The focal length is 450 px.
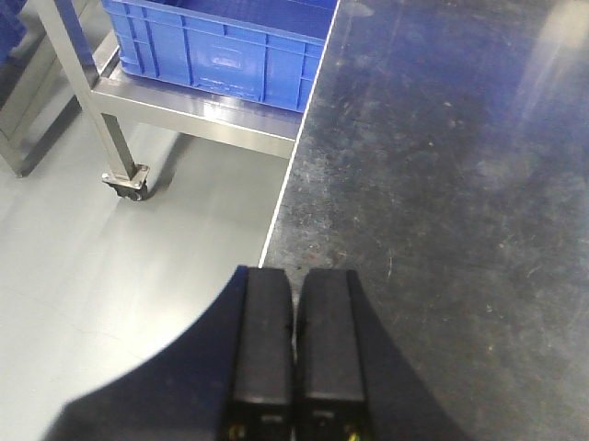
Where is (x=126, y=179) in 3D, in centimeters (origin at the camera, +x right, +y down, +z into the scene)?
(-38.0, -4.5, 110.8)

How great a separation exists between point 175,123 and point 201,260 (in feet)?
1.326

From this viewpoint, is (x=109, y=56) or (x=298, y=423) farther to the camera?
(x=109, y=56)

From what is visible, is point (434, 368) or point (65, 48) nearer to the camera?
point (434, 368)

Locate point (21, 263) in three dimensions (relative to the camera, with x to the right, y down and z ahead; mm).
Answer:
(-620, 154, 1091)

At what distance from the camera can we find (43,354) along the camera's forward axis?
98.5 cm

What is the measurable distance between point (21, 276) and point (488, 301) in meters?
1.100

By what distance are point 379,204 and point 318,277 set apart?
0.583 feet

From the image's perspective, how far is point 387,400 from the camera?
74mm

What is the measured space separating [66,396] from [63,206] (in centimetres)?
46.8

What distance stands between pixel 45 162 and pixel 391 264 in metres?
1.219

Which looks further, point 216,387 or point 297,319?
point 297,319

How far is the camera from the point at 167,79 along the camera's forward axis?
2.844 feet

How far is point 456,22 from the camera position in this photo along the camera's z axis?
1.248ft

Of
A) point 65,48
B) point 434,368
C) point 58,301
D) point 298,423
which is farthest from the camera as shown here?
point 58,301

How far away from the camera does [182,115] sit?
0.836 m

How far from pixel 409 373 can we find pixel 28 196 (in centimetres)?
129.8

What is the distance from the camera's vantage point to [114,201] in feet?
3.936

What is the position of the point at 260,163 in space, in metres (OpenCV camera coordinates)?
(-0.067, -0.098, 1.304)

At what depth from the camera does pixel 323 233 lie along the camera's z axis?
266 millimetres

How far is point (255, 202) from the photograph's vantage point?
1.238 m

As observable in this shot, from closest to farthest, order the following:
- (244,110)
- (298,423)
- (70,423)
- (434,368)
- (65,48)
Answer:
(70,423) < (298,423) < (434,368) < (65,48) < (244,110)

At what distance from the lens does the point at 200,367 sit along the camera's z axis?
0.076 meters
